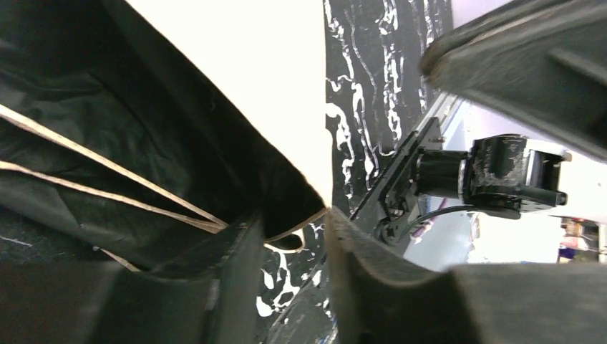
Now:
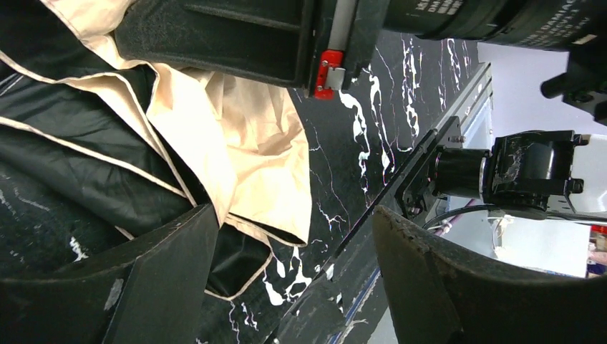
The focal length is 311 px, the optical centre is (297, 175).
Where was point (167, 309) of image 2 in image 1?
on the gripper
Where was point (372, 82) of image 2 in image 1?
[354, 90]
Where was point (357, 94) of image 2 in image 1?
[340, 103]
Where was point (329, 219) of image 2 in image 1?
[315, 228]
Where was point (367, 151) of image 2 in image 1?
[351, 158]
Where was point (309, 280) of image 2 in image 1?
[297, 289]
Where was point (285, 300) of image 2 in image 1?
[273, 310]
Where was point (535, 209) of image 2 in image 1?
[510, 210]
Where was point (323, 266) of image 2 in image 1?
[310, 273]
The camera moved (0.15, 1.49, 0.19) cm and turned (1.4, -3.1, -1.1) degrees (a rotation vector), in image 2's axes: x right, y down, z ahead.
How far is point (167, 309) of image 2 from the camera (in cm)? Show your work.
In image 1: it moves with the camera, so can't triangulate
Estimated depth ≈ 9.5 cm
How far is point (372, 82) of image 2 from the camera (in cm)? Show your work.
In image 1: (354, 90)
Lens distortion: small
With the camera's turn undone = (354, 90) rotated by (-1.4, 3.1, 1.1) degrees = (373, 98)
Shift in y = 98 - 82 = 16 px
Pixels from centre = 98 - 175 = -77 px
Depth = (focal length * move down - pixels from centre * move ahead) / shift = (311 * 1.49 - (-77) * 0.19) / 16 = (463.39 - (-14.63)) / 16 = 478.02 / 16 = 29.9 cm
